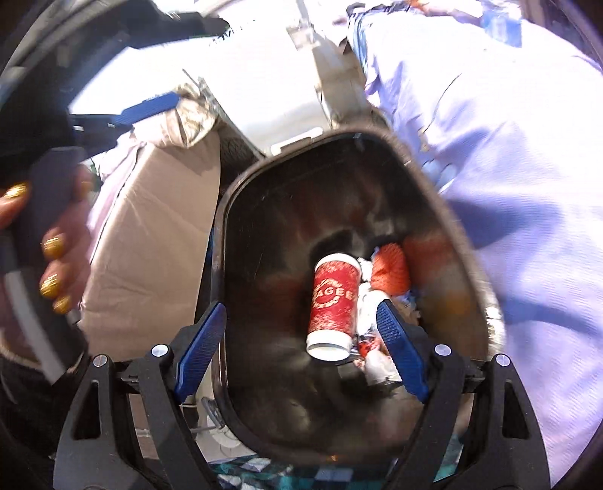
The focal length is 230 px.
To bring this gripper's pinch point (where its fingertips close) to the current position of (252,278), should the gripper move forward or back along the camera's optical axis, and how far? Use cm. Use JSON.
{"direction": "forward", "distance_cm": 13.4}

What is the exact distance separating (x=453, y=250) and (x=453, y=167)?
11.8 cm

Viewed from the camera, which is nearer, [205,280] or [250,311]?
[250,311]

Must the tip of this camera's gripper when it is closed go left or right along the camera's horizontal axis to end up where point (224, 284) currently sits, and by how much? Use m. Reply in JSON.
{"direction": "left", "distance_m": 0.075}

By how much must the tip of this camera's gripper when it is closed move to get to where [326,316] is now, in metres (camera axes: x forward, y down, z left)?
(0.185, 0.065, -0.032)

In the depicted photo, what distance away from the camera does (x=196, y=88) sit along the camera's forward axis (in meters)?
0.820

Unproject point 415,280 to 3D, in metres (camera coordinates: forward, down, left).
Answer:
(0.313, 0.053, -0.166)

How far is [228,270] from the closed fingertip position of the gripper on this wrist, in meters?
0.119

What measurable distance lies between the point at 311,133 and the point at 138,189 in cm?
73.4

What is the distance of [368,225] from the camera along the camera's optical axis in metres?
0.373

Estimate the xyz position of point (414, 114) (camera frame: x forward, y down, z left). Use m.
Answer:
(0.246, -0.172, -0.148)

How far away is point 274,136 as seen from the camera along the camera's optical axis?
3.003 feet

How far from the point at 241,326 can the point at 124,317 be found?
2.213 ft

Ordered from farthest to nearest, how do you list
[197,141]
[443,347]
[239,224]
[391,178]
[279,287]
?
[197,141] → [279,287] → [239,224] → [391,178] → [443,347]

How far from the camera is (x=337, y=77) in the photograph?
3.527 feet

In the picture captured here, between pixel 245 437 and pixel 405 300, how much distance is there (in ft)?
1.057

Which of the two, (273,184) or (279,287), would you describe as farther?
(279,287)

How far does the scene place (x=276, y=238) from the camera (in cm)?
33.7

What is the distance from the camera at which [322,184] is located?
0.973 feet

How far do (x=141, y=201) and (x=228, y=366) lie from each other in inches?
31.11

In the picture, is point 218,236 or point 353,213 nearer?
point 218,236

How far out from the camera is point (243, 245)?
0.263m

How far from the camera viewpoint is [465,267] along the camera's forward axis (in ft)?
0.399

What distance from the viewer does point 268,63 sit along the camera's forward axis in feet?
2.068

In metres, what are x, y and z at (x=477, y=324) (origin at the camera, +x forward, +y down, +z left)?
(0.110, 0.051, -0.111)

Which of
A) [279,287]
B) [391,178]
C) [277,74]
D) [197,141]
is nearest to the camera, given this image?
[391,178]

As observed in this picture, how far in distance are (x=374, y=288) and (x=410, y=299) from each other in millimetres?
67
